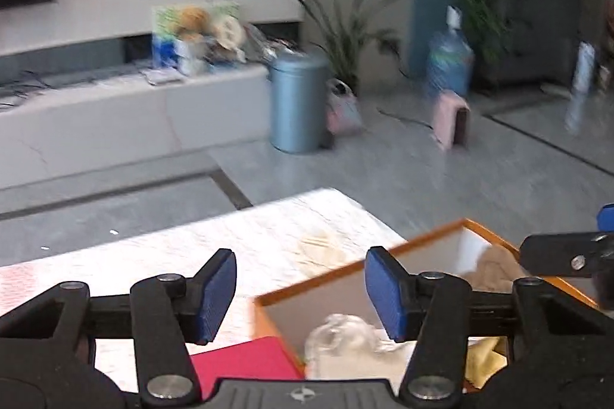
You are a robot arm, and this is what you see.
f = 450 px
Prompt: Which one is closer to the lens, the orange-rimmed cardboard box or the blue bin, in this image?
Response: The orange-rimmed cardboard box.

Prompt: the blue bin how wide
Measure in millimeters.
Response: ~228 millimeters.

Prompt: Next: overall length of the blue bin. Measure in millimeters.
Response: ~420 millimeters.

